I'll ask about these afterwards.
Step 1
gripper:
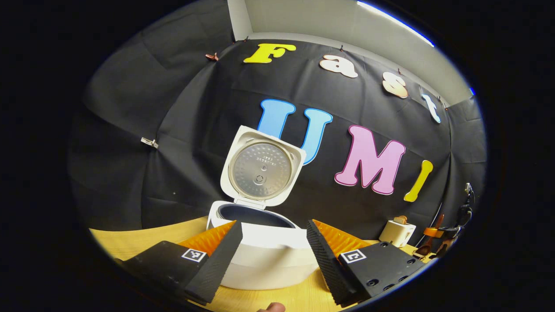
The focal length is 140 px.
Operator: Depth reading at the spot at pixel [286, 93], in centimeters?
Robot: 62.1 centimetres.
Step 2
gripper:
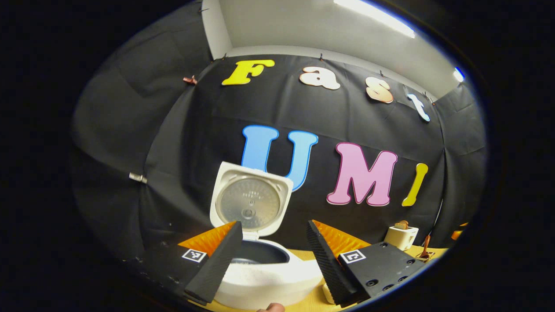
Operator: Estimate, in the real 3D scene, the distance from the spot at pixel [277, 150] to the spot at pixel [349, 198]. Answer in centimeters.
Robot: 39.9 centimetres
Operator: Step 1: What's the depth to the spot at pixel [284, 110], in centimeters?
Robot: Maybe 60.9 centimetres.
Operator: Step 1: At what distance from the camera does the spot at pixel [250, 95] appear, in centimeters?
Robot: It's 64.4 centimetres away.
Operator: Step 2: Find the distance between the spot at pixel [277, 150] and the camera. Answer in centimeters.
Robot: The depth is 59.3 centimetres.
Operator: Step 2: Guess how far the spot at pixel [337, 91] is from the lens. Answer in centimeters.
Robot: 64.1 centimetres or so.
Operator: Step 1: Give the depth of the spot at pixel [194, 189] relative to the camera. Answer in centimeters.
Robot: Around 61.5 centimetres.
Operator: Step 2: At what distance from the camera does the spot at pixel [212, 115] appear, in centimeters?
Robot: Its depth is about 67.2 centimetres.
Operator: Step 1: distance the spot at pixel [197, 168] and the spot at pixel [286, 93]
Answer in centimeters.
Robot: About 61.7 centimetres.
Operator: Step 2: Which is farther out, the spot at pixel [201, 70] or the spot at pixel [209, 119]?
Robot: I think the spot at pixel [201, 70].
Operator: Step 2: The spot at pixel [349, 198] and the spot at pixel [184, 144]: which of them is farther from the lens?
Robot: That would be the spot at pixel [184, 144].
